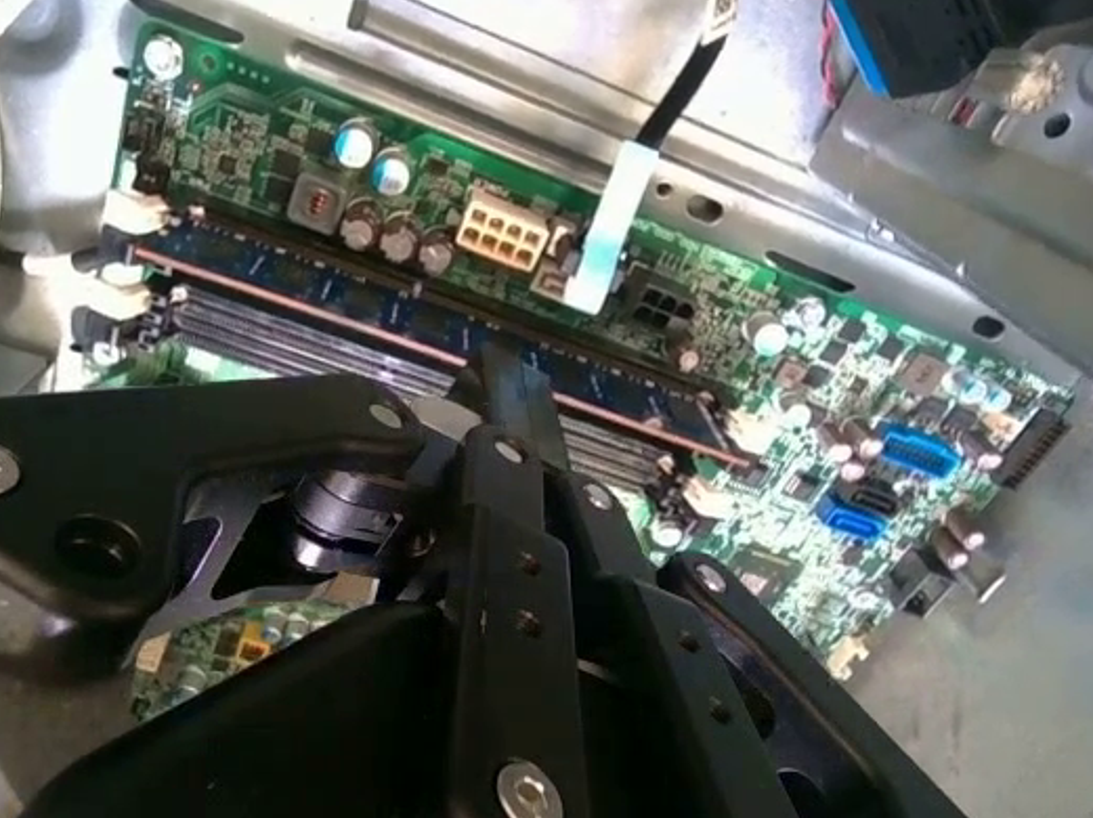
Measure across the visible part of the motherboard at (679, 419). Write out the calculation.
True size ≈ 23.4 cm
Opposite edges: (115, 192), (985, 542)
Apparent size = sqrt((985 - 115)^2 + (542 - 192)^2) = 938 px
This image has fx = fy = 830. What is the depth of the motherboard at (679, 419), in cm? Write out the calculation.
Depth = focal length * true size / apparent size = 830 * 23.4 / 938 = 20.7 cm
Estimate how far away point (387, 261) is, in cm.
18.9
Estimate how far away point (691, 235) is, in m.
0.200
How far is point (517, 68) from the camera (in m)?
0.187
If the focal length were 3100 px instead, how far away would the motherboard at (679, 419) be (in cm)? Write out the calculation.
Depth = focal length * true size / apparent size = 3100 * 23.4 / 938 = 77.3 cm
